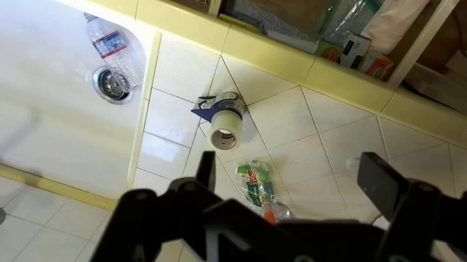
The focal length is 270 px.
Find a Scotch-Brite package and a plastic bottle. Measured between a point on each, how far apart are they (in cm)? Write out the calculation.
Scotch-Brite package: at (253, 170), depth ~ 56.8 cm
Plastic bottle: at (111, 43), depth ~ 62.0 cm
Gap in the image plane ~ 43.6 cm
Depth gap = 62.0 - 56.8 = 5.2 cm
Total distance = sqrt(gap in the image plane**2 + depth gap**2) = sqrt(43.6**2 + 5.2**2) = 43.9 cm
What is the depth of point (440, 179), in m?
0.54
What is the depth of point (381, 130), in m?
0.50
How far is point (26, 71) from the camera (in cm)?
74.7
